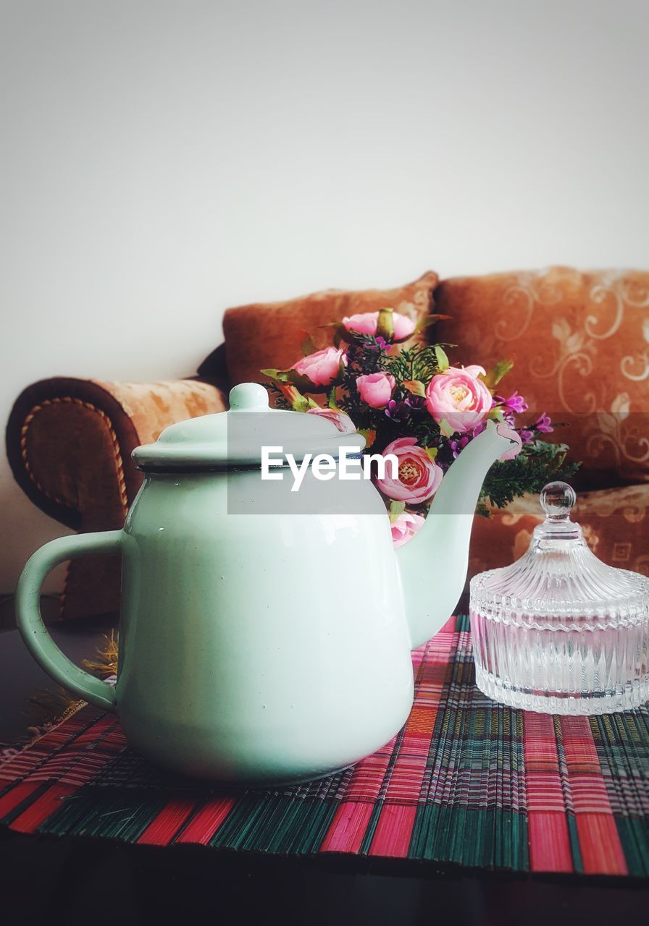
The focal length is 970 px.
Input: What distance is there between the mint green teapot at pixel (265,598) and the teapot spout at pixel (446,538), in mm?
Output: Around 115 mm, point to point.
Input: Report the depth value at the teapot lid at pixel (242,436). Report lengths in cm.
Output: Around 45.5 cm.
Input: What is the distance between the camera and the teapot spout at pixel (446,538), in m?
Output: I'd estimate 0.502 m.
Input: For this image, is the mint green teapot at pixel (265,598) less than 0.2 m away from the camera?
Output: nope
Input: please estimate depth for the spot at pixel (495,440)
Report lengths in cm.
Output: Looks like 49.8 cm.
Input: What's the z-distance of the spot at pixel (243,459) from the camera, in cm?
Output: Maybe 44.3 cm.
